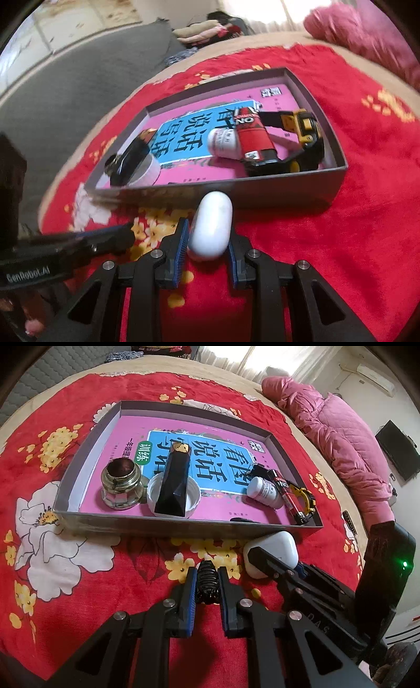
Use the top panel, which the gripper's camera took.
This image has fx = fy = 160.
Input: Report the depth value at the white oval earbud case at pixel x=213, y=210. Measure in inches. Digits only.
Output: 3.7
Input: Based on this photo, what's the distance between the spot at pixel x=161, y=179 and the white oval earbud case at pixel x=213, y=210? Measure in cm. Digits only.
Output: 9.7
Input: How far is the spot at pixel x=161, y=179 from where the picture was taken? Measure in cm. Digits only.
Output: 17.4
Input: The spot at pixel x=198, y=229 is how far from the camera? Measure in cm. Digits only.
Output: 9.1
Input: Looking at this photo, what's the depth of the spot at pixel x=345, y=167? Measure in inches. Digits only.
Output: 2.6
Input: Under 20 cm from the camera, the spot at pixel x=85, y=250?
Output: yes
